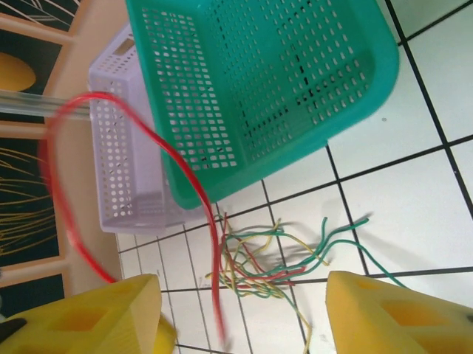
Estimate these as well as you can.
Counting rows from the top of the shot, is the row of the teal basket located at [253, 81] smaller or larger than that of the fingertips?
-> Smaller
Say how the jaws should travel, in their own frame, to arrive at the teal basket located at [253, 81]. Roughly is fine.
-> Right 2 cm, then up 2 cm, then forward 33 cm
